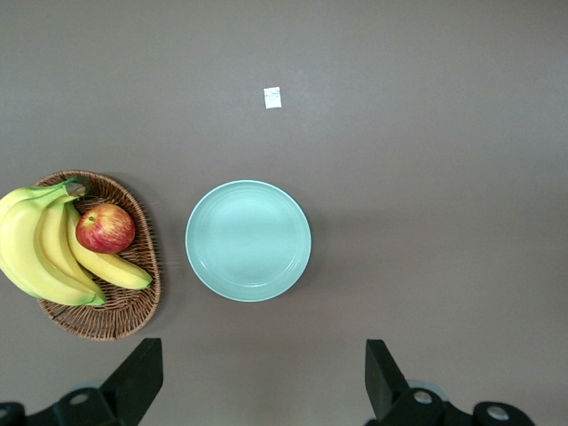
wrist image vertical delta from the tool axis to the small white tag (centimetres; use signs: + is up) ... 21
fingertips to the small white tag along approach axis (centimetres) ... 38
